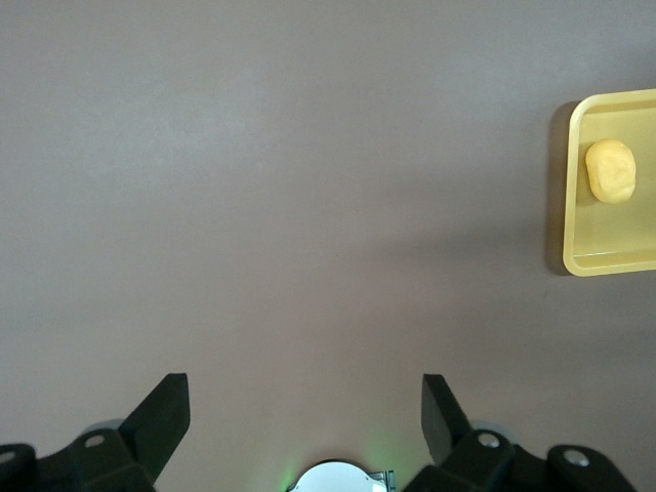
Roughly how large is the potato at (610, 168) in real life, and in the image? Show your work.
Actual size ≈ 9.0 cm
Edges: (610, 138), (610, 203)
Apparent size = 203 - 138 = 65 px
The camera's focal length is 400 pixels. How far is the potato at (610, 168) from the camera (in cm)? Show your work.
Depth = focal length × actual size / apparent size = 400 × 9.0 / 65 = 55.4 cm
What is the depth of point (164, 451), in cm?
13.0
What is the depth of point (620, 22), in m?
0.538
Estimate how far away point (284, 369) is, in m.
0.639
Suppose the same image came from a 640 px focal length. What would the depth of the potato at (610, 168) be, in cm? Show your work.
Depth = focal length × actual size / apparent size = 640 × 9.0 / 65 = 88.6 cm
